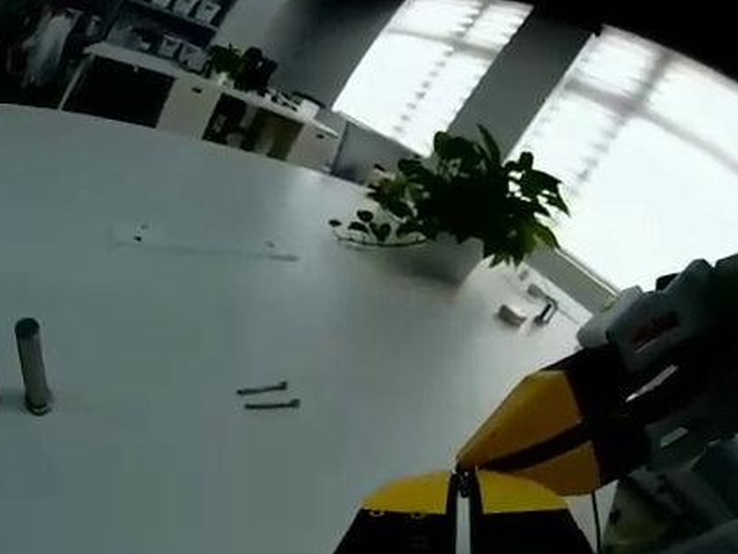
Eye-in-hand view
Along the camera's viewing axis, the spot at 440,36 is 3.2m out.
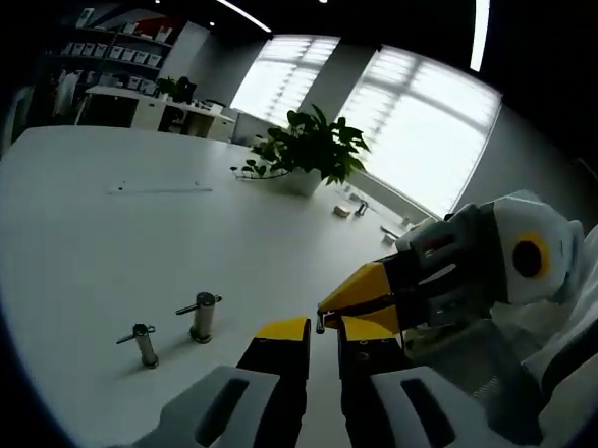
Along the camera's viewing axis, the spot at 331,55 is 2.4m out.
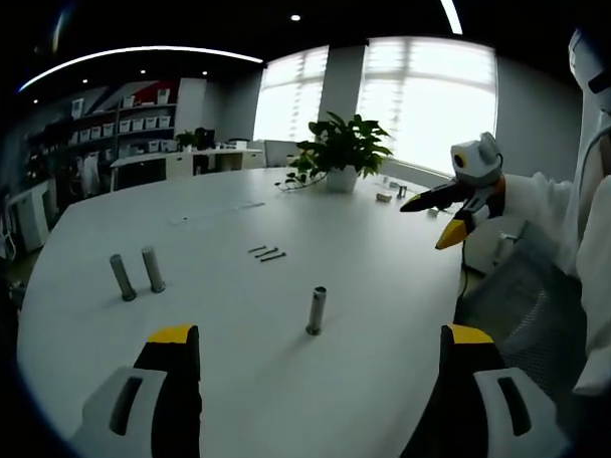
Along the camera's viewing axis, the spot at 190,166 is 2.5m out.
